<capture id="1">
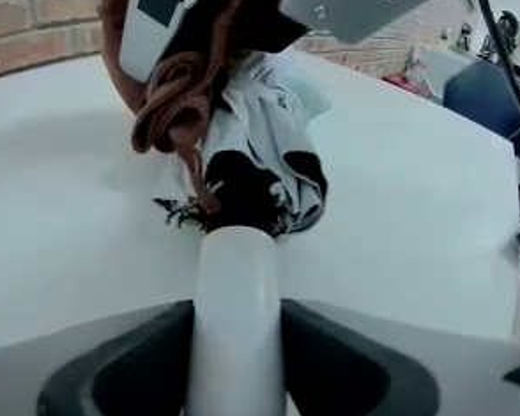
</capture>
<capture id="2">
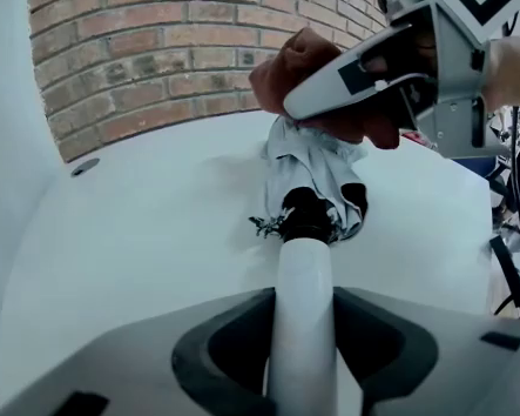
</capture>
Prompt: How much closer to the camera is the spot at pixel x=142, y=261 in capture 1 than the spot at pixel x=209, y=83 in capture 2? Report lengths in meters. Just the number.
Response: 0.277

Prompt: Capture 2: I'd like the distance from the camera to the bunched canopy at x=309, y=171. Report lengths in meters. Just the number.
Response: 0.132

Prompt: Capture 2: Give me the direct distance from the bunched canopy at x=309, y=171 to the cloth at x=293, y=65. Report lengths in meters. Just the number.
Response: 0.084

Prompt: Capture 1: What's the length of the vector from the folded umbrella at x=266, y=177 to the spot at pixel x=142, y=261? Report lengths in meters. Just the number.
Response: 0.082

